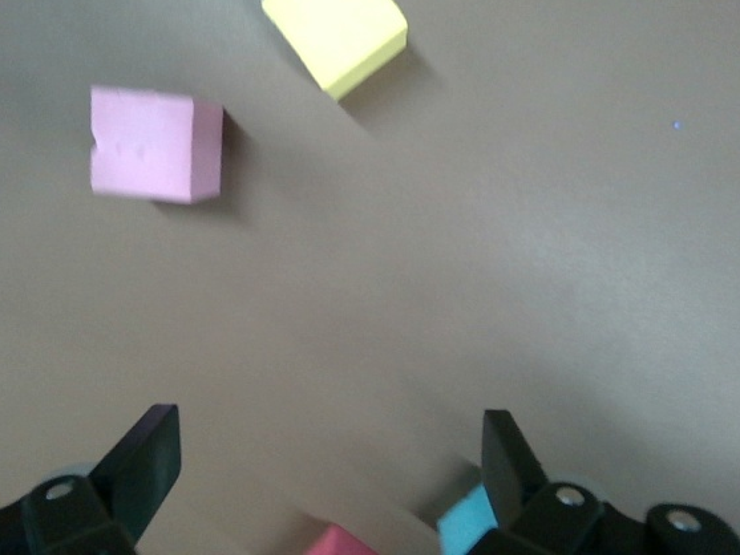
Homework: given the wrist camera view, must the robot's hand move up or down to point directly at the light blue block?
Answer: down
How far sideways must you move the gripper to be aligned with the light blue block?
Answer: right: 8.8 cm
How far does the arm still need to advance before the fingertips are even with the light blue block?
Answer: 19.9 cm
